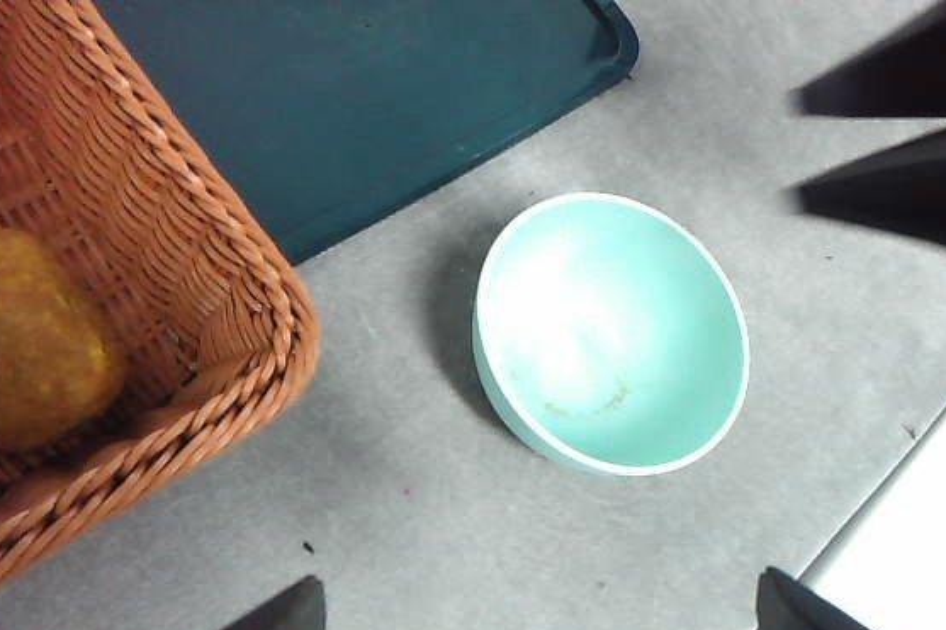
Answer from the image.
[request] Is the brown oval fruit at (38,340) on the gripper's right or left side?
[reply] Going by the photo, left.
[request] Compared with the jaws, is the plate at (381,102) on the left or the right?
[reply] Left!
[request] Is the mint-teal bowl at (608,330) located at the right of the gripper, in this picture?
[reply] Yes.
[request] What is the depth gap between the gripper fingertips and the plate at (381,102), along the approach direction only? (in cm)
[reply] The plate at (381,102) is 27.9 cm ahead.
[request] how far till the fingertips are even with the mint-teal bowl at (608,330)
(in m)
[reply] Close to 0.258 m.
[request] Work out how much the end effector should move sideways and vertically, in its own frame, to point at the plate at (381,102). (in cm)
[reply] Go 7.6 cm left and 7.8 cm up.
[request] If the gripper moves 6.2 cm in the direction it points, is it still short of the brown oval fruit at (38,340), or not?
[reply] Yes.
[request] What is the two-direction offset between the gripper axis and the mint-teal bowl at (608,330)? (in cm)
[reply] Go 3.0 cm right and 2.4 cm down.
